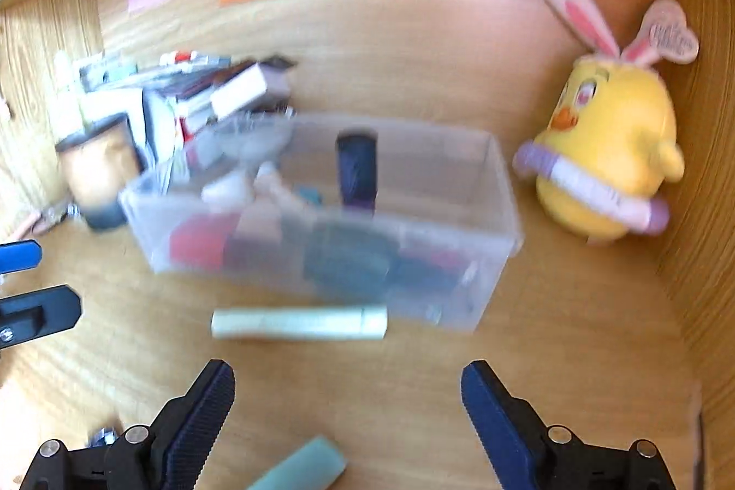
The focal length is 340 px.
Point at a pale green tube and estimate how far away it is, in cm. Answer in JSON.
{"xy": [301, 323], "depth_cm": 19.6}
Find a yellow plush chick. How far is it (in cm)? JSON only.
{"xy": [615, 157], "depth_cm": 18.4}
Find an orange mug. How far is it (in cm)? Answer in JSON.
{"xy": [99, 173], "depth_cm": 25.9}
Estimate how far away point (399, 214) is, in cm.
29.6
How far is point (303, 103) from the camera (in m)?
0.39
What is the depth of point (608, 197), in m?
0.18
